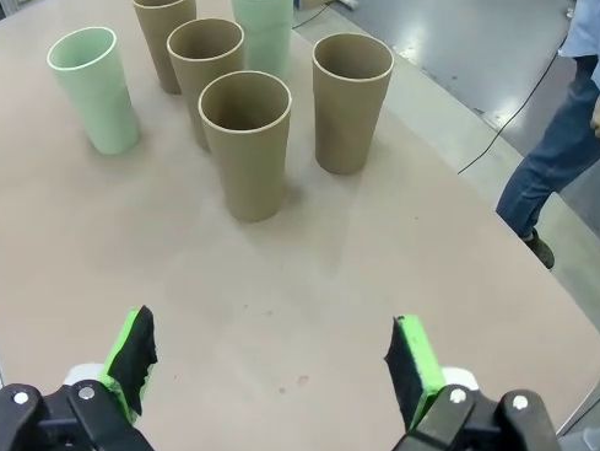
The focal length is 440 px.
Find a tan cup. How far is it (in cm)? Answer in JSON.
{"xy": [246, 105], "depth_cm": 45.4}
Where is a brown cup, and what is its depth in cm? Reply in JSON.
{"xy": [352, 63], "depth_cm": 48.6}
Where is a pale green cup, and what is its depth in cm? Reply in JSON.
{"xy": [107, 124], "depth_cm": 54.6}
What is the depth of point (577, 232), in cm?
136.0
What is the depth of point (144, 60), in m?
0.716
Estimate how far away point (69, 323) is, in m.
0.441
